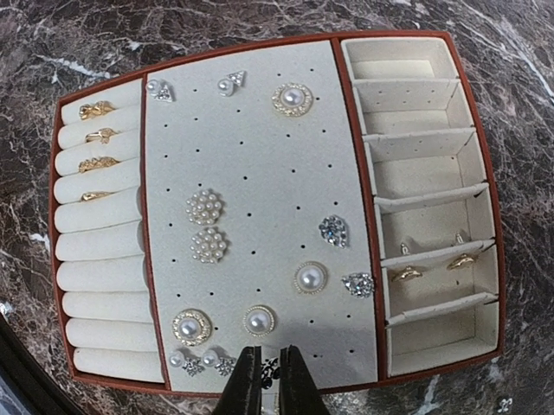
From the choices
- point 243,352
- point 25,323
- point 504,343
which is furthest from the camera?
point 25,323

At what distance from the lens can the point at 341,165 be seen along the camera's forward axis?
11.0 cm

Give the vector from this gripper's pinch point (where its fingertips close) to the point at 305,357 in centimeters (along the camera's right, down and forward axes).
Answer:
(1.4, 0.6, 1.0)

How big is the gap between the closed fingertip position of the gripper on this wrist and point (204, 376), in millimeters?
35

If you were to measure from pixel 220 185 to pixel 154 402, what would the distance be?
12.6 centimetres

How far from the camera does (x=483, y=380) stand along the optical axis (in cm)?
11.2

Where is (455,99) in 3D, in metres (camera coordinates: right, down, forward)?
(0.088, -0.051, 0.114)

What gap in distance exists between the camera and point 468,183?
0.380 ft

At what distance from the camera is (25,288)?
14.9cm

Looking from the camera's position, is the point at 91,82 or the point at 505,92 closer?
the point at 505,92

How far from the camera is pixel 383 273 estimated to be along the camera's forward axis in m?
0.106

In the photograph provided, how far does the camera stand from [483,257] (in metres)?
0.108

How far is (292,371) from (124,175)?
0.105 meters

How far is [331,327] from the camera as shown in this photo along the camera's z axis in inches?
4.11

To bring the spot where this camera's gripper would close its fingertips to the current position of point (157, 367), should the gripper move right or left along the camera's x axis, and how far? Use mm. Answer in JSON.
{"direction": "left", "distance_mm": 49}

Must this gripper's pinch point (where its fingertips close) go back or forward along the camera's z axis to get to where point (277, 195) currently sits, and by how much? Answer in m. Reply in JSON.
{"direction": "forward", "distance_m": 0.018}

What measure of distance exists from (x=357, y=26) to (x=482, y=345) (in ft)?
0.573

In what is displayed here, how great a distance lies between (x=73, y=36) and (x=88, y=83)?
6.0 cm

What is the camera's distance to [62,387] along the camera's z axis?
0.455 feet

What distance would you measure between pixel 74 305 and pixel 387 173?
16.3 centimetres

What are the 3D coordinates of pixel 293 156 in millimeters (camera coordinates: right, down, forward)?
(9, -20, 113)

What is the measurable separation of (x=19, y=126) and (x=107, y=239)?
0.145 metres

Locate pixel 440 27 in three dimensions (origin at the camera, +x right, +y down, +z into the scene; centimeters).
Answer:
(10.3, -10.8, 13.5)

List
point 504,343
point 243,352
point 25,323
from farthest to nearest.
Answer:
point 25,323
point 504,343
point 243,352

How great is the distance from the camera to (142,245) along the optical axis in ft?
0.382

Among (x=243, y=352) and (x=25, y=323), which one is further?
(x=25, y=323)

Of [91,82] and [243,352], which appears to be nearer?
[243,352]
